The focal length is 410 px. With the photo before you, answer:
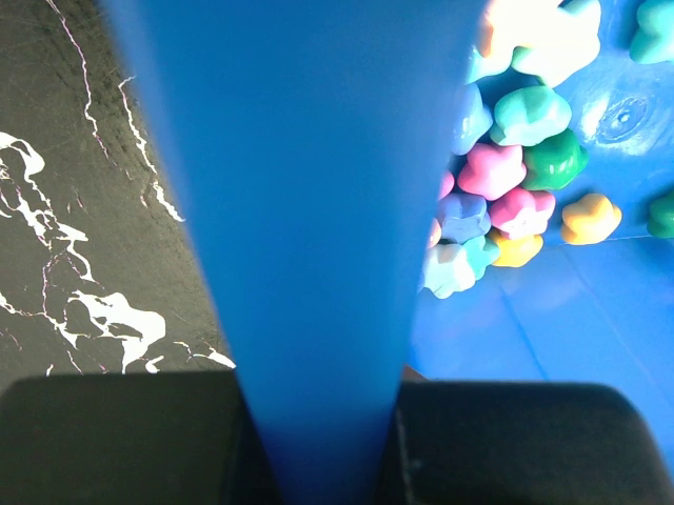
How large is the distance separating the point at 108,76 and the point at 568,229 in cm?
18.1

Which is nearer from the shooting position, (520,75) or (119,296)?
(520,75)

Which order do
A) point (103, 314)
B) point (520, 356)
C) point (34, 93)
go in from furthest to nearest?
point (103, 314) → point (520, 356) → point (34, 93)

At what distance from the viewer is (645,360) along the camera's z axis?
0.146 m

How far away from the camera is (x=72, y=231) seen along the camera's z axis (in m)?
0.150

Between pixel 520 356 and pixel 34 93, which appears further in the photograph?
pixel 520 356

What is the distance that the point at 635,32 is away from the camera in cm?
13.3

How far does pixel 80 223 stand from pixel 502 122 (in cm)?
15.2

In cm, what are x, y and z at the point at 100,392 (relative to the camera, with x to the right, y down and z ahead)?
(-2.4, 1.4, 4.1)

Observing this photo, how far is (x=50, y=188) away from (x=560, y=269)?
200 mm

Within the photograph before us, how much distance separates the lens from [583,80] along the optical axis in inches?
5.50

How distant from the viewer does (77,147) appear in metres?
0.136

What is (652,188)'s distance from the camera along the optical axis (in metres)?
0.172

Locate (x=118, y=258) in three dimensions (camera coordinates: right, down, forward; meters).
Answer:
(-0.086, 0.001, 0.159)

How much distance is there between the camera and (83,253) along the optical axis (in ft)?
0.509

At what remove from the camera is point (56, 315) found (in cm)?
16.6

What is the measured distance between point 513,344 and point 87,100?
0.169 metres

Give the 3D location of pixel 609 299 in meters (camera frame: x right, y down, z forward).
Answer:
(0.109, 0.017, 0.164)

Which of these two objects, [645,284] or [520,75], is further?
[645,284]

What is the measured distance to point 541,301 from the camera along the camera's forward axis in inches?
6.46

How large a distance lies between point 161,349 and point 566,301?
176 mm

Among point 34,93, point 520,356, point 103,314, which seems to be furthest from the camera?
point 103,314

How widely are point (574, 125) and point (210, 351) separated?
18.0cm
